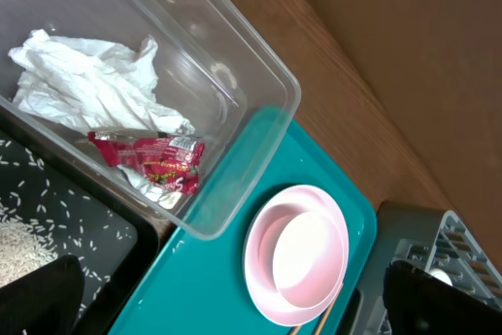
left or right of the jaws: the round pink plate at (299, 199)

To bring the tool in line with the round pink plate at (299, 199), nudge it right.

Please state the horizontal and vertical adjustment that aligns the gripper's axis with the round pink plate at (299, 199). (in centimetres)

Aligning the claw with the round pink plate at (299, 199) in the gripper's own frame takes 8.8 cm to the right and 16.7 cm down.

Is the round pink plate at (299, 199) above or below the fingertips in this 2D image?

The round pink plate at (299, 199) appears above the fingertips in the 2D image.

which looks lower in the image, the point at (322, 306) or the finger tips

In the image, the point at (322, 306) appears lower than the finger tips.

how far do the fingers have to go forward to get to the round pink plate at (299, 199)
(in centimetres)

In the gripper's forward direction, the gap from the tips to the round pink plate at (299, 199) measures 29.8 cm.

